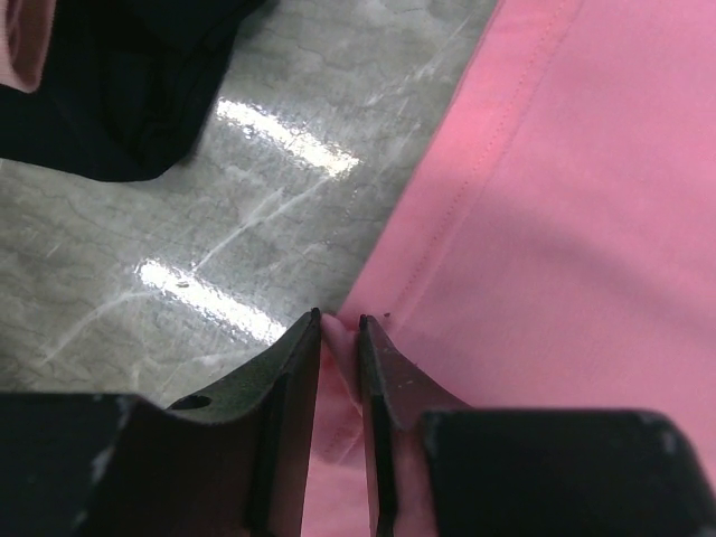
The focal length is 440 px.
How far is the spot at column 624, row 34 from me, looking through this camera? Around 0.137 meters.
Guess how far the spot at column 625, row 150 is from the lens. About 0.141 meters from the camera.
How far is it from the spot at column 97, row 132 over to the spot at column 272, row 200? Straight line: 0.054 meters.
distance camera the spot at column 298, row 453 I'd say 0.092 meters.
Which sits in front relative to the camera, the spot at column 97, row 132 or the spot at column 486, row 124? Going with the spot at column 97, row 132.
